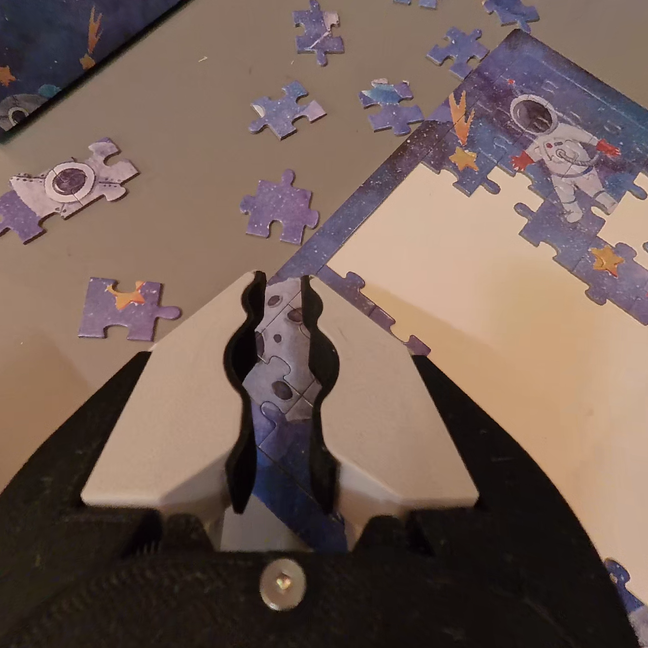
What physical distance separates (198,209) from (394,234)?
0.098 metres

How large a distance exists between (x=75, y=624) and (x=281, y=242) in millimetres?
161

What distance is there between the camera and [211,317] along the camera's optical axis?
0.106 metres

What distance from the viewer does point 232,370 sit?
9.1cm

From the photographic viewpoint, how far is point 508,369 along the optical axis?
0.187m

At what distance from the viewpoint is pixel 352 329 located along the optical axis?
0.106 meters

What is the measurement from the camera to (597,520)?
0.175 m

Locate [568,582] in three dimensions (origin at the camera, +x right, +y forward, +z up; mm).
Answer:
(33, 58, -36)

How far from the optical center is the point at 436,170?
0.692ft

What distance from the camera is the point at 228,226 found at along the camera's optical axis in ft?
0.605

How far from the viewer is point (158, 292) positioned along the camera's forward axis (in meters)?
0.168

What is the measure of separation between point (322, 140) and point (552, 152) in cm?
12.8

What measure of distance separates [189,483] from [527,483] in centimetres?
5.8

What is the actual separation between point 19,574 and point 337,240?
16.6 cm

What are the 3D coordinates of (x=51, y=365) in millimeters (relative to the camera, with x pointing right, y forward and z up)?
(-114, 153, -17)

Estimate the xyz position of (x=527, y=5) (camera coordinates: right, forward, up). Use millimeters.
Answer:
(128, 258, 205)

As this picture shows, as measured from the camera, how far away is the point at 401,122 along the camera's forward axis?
0.712 ft
